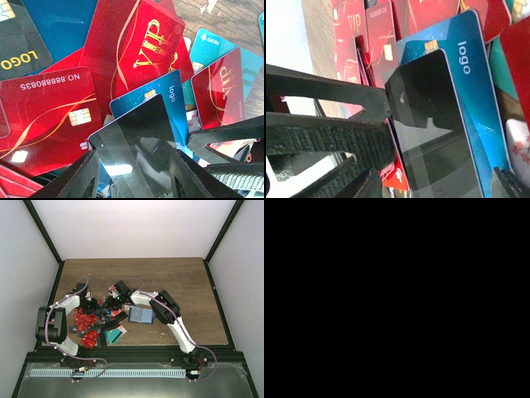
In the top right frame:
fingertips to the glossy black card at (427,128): 37 millimeters
